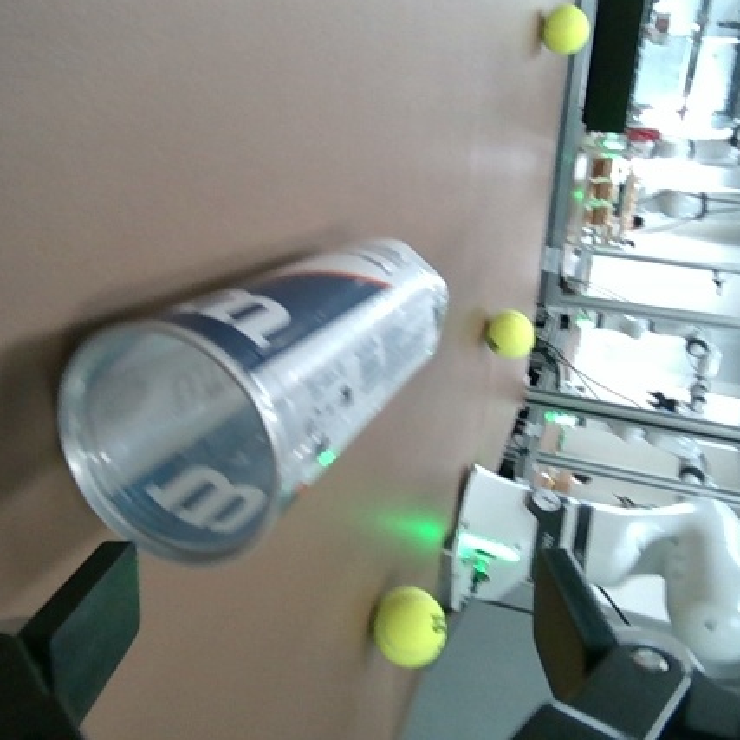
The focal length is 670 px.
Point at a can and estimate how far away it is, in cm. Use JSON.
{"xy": [255, 392], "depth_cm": 19.4}
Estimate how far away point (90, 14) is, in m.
0.19
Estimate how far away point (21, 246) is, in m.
0.18
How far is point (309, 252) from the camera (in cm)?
36.1
